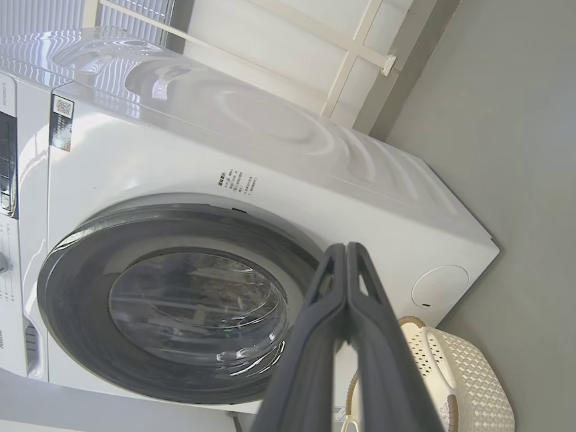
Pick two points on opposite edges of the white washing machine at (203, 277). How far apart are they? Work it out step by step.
True size ≈ 60.7 cm
Edge pixels: (187, 402), (231, 78)
Apparent size = sqrt((231 - 187)^2 + (402 - 78)^2) = 327 px
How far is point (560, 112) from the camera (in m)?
0.539
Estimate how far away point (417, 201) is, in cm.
53.9
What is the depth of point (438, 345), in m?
0.461
